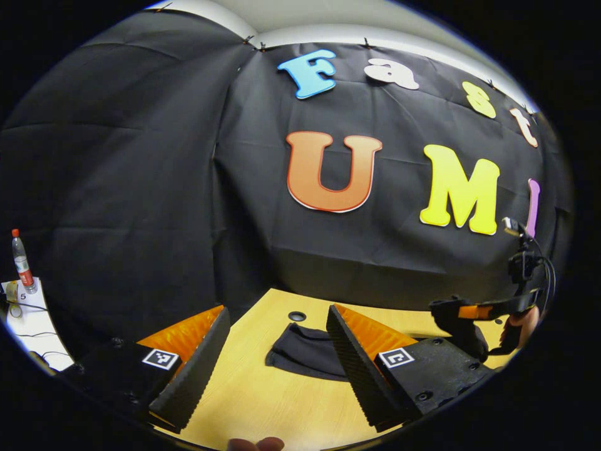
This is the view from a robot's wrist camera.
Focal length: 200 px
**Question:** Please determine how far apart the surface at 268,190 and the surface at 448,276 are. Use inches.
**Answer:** Somewhere around 29.0 in.

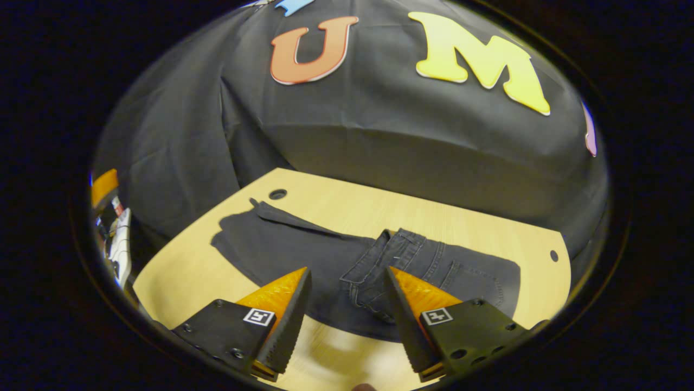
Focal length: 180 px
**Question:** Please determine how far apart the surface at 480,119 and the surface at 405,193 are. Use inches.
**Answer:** Somewhere around 12.1 in.

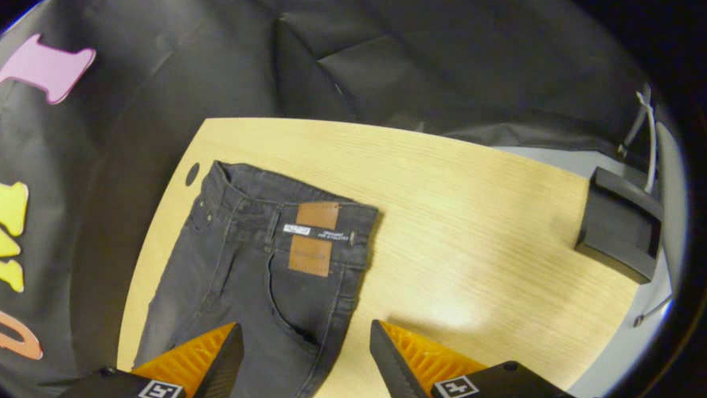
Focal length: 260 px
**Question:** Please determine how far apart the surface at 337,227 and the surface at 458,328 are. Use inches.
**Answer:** Somewhere around 5.4 in.

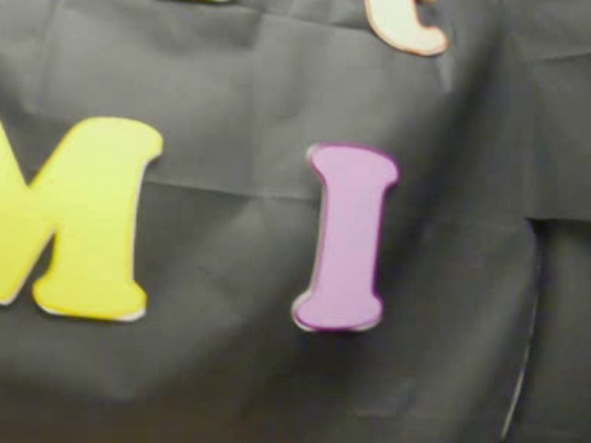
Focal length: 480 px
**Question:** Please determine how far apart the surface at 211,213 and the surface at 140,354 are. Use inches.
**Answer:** Somewhere around 9.6 in.

